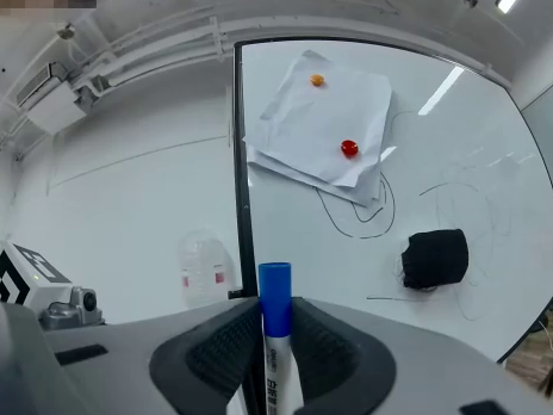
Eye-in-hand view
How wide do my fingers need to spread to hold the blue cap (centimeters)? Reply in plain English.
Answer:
I'd estimate 2 centimetres.
